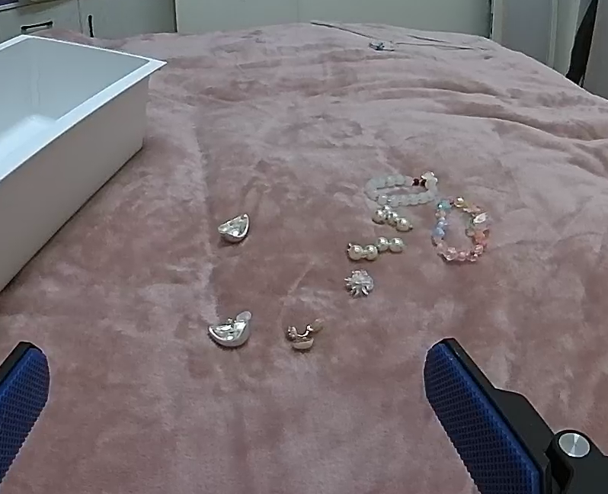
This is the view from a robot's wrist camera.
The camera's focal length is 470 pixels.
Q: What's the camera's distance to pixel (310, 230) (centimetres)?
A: 38.1 cm
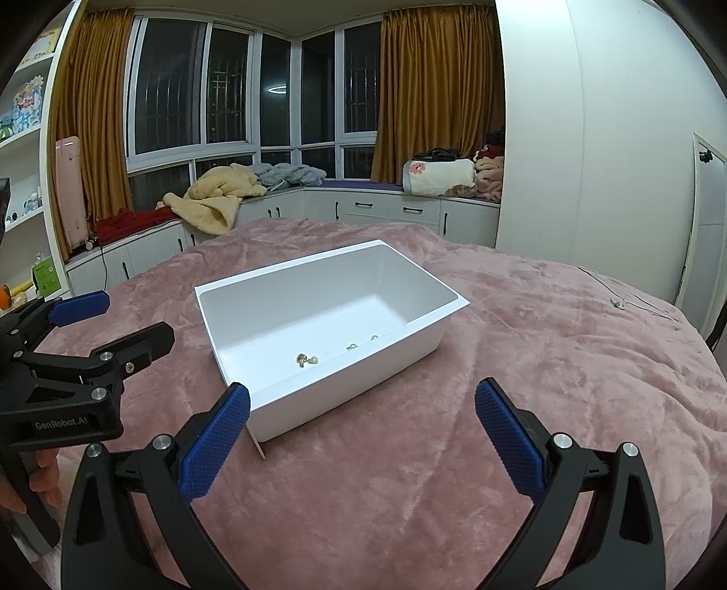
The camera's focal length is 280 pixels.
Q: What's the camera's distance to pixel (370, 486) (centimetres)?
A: 21.9 cm
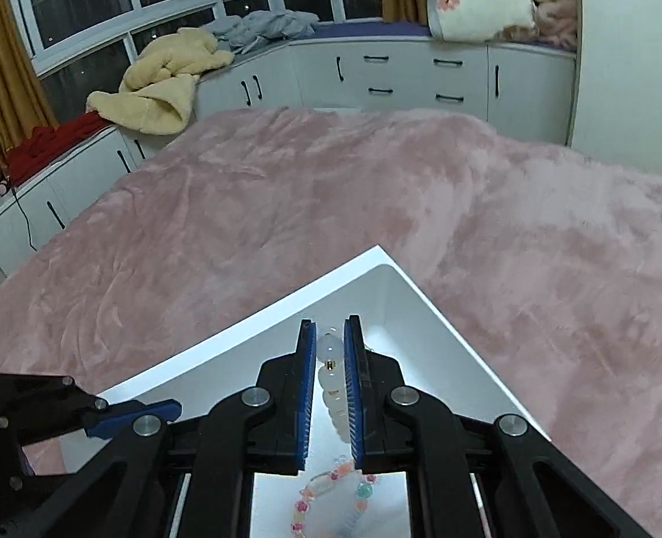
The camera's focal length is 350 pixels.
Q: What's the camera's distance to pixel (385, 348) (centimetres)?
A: 31.4 cm
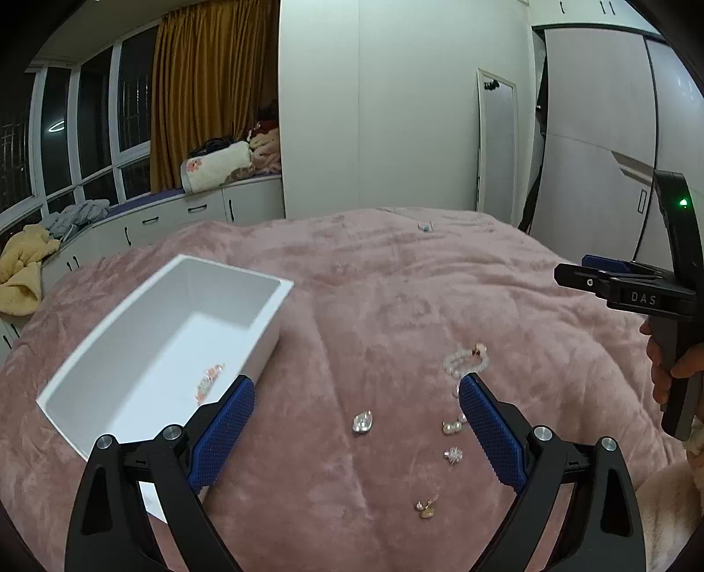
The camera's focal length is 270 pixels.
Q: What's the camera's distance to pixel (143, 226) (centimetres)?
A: 130.7 cm
